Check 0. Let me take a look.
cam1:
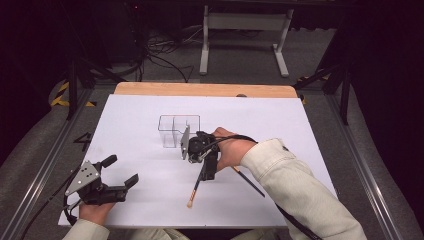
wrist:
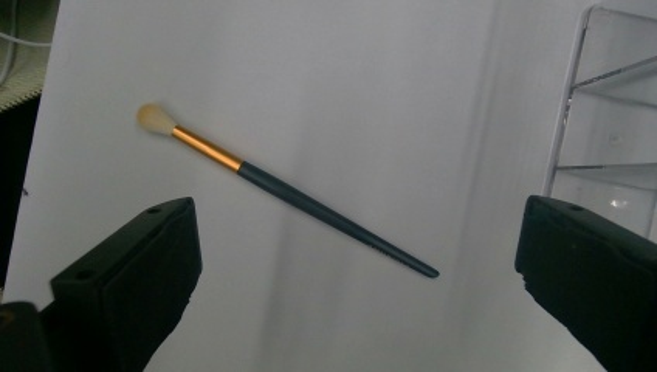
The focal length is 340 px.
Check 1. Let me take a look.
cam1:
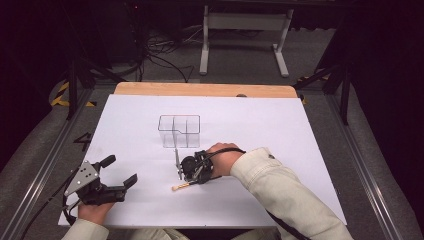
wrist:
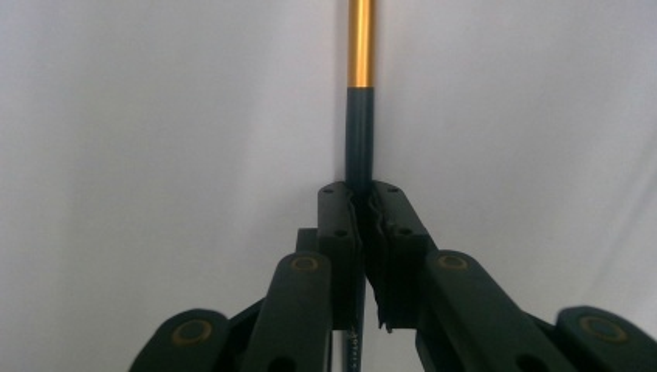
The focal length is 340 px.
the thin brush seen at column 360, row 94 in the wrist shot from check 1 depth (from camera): 9.5 centimetres.
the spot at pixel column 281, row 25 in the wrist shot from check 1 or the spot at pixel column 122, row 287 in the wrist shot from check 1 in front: The spot at pixel column 281, row 25 in the wrist shot from check 1.
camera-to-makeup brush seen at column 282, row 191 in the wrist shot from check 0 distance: 16.0 centimetres.
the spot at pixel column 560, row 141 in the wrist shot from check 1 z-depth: 10.1 centimetres.
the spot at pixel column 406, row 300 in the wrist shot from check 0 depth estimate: 17.1 centimetres.
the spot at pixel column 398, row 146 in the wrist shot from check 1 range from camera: 10.2 centimetres.
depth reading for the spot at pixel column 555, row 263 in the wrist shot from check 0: 7.2 centimetres.
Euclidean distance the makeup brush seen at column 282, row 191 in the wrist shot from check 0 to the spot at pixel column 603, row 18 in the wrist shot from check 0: 18.2 centimetres.
